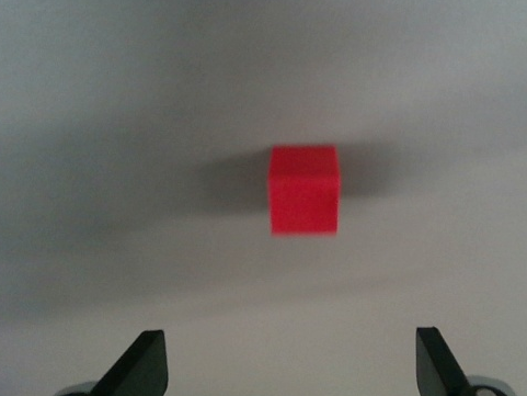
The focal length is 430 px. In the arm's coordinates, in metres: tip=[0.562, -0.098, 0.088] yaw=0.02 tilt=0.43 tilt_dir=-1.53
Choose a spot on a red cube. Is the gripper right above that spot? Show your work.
Red cube: pixel (304, 173)
Going straight down, the gripper lands at: (296, 227)
Offset right in the picture ≈ 0.006 m
Offset up in the picture ≈ 0.028 m
Picture right, in the arm's axes = (cos(yaw), sin(yaw)) = (cos(0.02), sin(0.02)) = (1.000, 0.020)
Picture up, in the arm's axes = (-sin(yaw), cos(yaw)) = (-0.020, 1.000)
Move = offset right × picture right + offset up × picture up = 0.006 × (1.000, 0.020) + 0.028 × (-0.020, 1.000) = (0.005, 0.028) m
Target = tip + move = (0.562, -0.098) + (0.005, 0.028) = (0.567, -0.070) m
Length of the move = √(0.005² + 0.028²) = 0.028 m
Lined up (within 0.02 m)? 0.028 ≥ 0.02, so no
